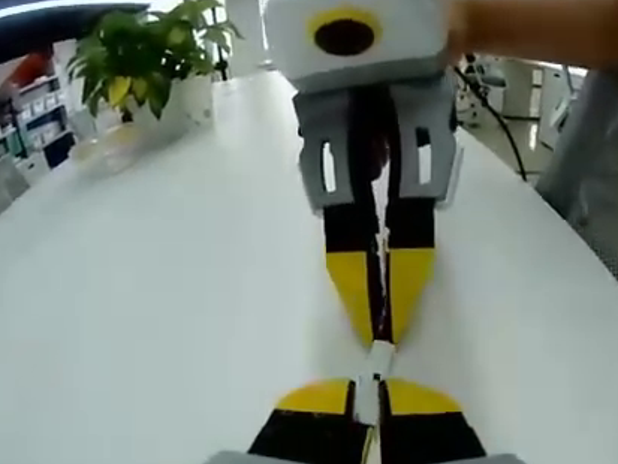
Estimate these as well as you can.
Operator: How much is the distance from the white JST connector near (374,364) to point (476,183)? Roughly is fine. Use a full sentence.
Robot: The vector from the white JST connector near (374,364) to point (476,183) has a length of 23 centimeters.
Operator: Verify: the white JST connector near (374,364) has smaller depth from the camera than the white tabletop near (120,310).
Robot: yes
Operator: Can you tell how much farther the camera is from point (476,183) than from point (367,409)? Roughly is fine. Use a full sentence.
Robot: Compared with point (367,409), point (476,183) is farther from the lens by 17 centimeters.
